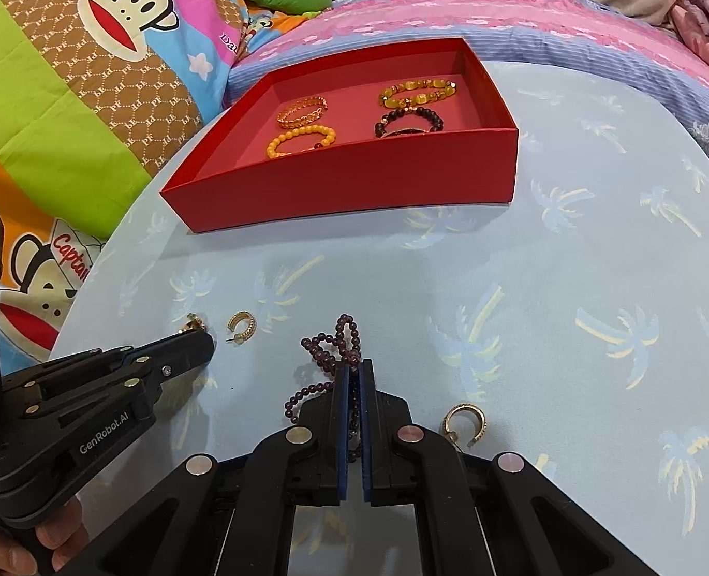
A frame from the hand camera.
So how far away from us is point column 562, row 429 in this picture in inches? Leave out the unit. -> 4.0
Estimate depth: point column 460, row 501. Use inches. Leave out the unit. -> 2.1
which of point column 529, row 292 and point column 216, row 141 does the camera see from farther away -> point column 216, row 141
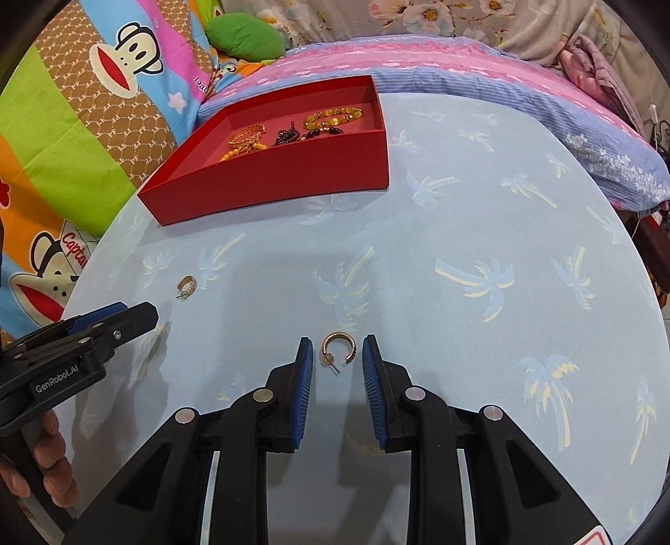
So how far away from us is point column 402, row 356 in this picture in inches? Leave out the unit. -> 4.8
Estimate depth: point column 523, row 405. Use inches. Leave out the unit. -> 3.6
which of point column 498, row 94 and point column 141, row 219 does the camera see from farther away -> point column 498, row 94
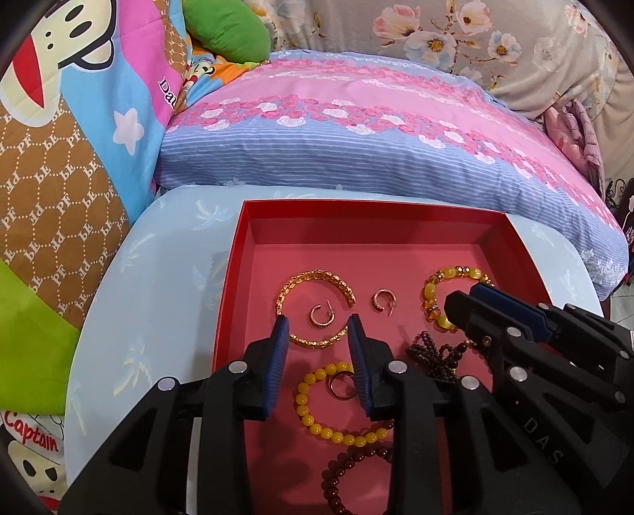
So how far away from us is point column 175, row 300 in this picture in inches? Leave out the unit. -> 6.8
Estimate depth: point column 163, row 324. Use inches. Leave out the unit. -> 6.3
which of point column 342, row 197 and point column 429, row 323 does the camera see from farther away -> point column 342, row 197
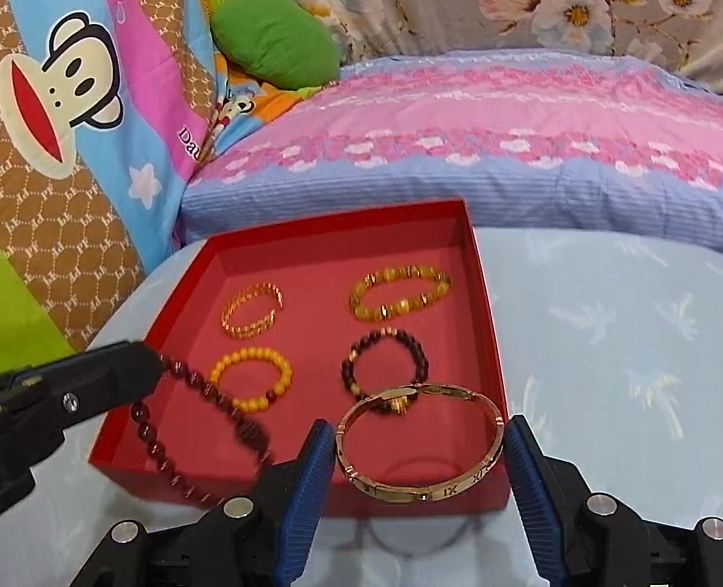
So how far away from us is point column 493, row 146 in this picture in inches? Leave out the unit. -> 17.5
Estimate depth: point column 569, row 418. Use inches. Leave out the unit. -> 7.9
which of point column 278, row 288 and point column 378, row 526 does the camera see from farther away -> point column 278, row 288
